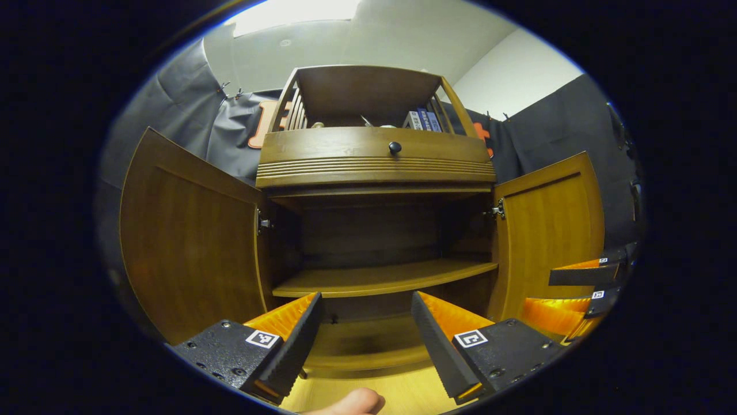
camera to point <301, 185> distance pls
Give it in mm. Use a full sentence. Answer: The range from the camera to point <301, 185> is 312mm.
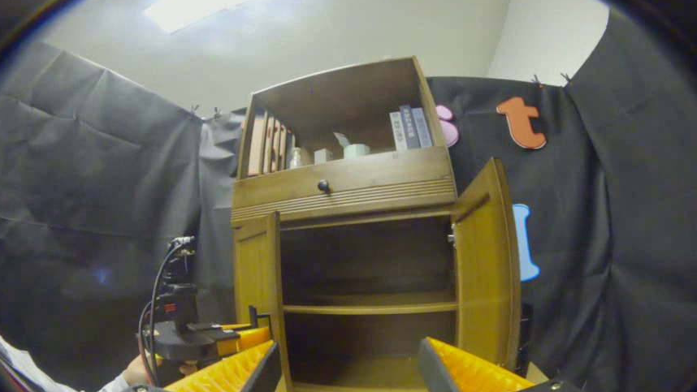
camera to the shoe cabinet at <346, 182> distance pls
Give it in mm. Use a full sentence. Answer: The range from the camera to the shoe cabinet at <346, 182> is 607mm.
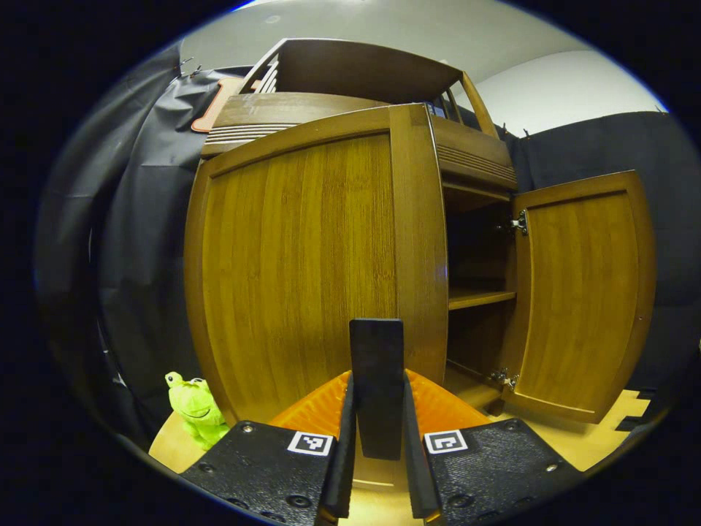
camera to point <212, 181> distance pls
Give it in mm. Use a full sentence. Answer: The range from the camera to point <212, 181> is 218mm.
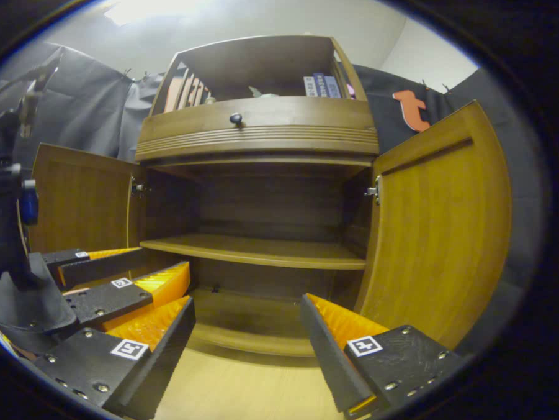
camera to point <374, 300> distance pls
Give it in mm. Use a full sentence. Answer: The range from the camera to point <374, 300> is 303mm.
